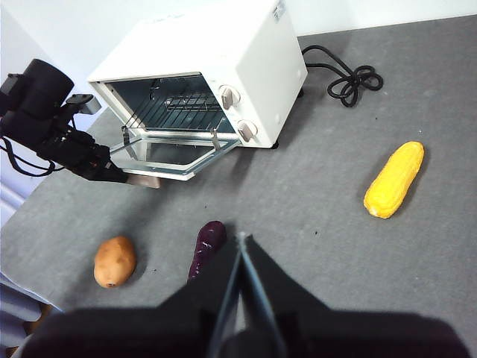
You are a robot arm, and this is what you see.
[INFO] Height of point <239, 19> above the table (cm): 20.4
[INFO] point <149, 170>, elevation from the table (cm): 9.9
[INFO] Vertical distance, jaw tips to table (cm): 32.7
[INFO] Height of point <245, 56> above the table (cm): 19.6
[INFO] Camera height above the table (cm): 43.7
